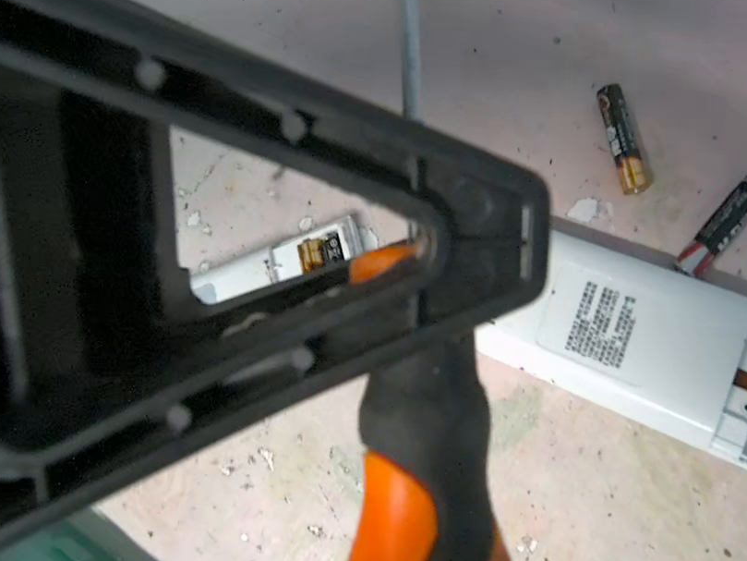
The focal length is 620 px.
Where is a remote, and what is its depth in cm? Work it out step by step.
Position in the image: (666, 347)
Edge pixels: (643, 423), (707, 280)
Size in the image = √((707 - 643)² + (423 - 280)²) = 157 px
Physical size ≈ 5.3 cm
Distance from the camera = focal length · physical size / size in the image = 620 · 5.3 / 157 = 20.9 cm
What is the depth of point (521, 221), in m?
0.073
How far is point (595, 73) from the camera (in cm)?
27.1
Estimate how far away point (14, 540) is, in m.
0.062
